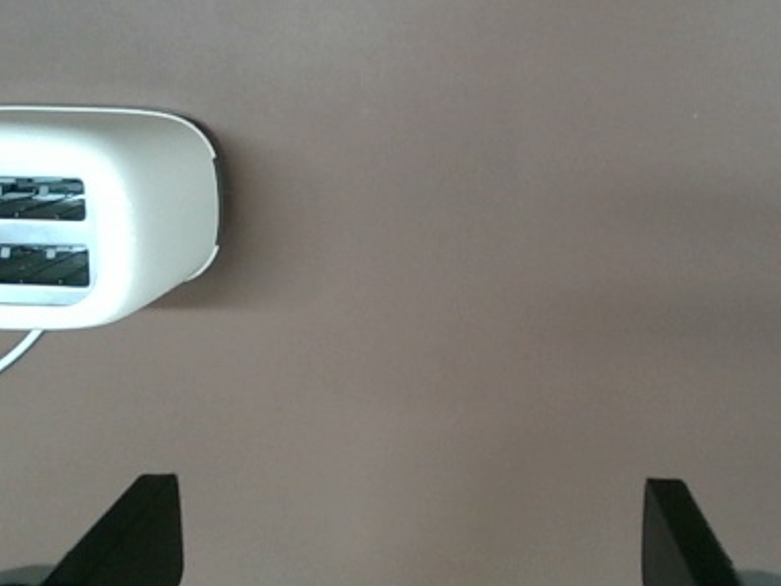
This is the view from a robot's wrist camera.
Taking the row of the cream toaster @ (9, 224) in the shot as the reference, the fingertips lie below it.
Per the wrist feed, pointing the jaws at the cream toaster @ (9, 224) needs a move up.
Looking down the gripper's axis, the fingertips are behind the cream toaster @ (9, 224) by 33.2 cm.
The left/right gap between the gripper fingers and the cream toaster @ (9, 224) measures 27.5 cm to the left.
